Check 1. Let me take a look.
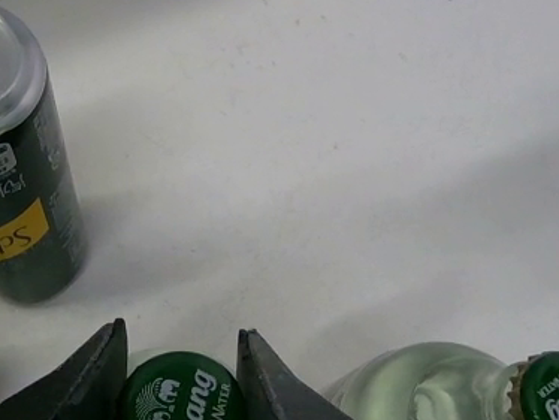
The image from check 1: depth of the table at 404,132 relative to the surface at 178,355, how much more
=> Roughly 10.6 inches
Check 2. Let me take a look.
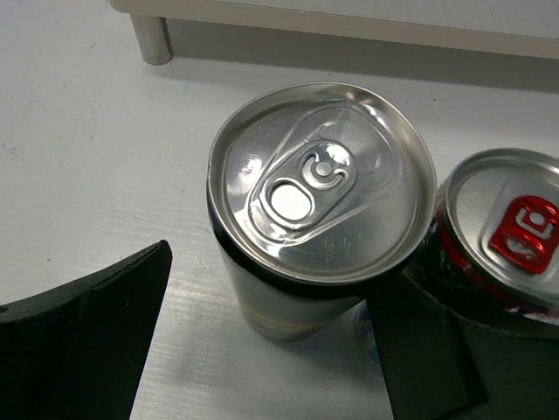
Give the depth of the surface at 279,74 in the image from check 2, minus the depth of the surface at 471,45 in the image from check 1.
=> -6.5 inches
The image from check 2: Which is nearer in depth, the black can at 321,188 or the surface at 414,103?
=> The black can at 321,188
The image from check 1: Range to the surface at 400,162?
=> Roughly 15.0 inches
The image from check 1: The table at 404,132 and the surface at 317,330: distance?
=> Roughly 5.9 inches
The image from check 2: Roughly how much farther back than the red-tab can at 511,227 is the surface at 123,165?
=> Roughly 5.5 inches
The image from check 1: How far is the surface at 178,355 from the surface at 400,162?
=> Roughly 11.0 inches
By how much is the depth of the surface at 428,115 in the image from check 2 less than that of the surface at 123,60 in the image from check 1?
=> 3.1 inches
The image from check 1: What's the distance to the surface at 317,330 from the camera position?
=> Roughly 12.3 inches
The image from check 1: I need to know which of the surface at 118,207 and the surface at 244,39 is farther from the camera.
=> The surface at 244,39
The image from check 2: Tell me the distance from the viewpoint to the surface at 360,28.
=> Roughly 9.1 inches
